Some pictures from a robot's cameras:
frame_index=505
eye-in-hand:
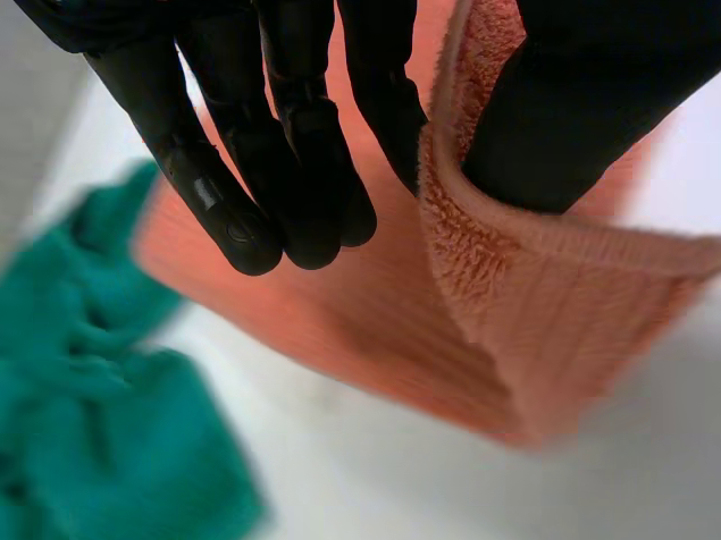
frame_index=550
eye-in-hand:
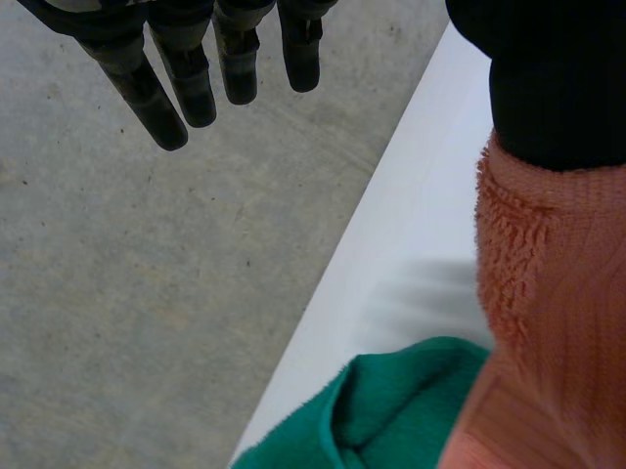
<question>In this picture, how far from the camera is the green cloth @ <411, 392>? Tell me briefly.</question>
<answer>The camera is 8.9 inches from the green cloth @ <411, 392>.</answer>
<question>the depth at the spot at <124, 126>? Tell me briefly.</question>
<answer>Depth: 18.9 inches.</answer>
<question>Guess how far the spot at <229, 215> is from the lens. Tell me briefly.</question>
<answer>Maybe 20.3 inches.</answer>
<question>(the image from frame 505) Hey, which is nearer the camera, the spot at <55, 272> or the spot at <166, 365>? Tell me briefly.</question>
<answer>Pretty sure it's the spot at <166, 365>.</answer>
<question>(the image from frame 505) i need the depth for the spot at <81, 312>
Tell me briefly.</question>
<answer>I'd estimate 13.0 inches.</answer>
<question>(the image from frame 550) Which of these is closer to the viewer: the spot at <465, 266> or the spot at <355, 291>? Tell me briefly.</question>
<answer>The closer one is the spot at <465, 266>.</answer>
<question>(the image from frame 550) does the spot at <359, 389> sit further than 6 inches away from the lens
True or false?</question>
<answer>true</answer>
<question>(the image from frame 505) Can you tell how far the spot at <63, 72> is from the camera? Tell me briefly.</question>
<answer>Its depth is about 22.8 inches.</answer>
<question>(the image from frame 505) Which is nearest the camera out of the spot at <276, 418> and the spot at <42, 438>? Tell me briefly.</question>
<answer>The spot at <276, 418> sits closer.</answer>
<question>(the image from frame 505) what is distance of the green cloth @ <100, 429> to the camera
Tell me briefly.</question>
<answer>I'd estimate 11.3 inches.</answer>
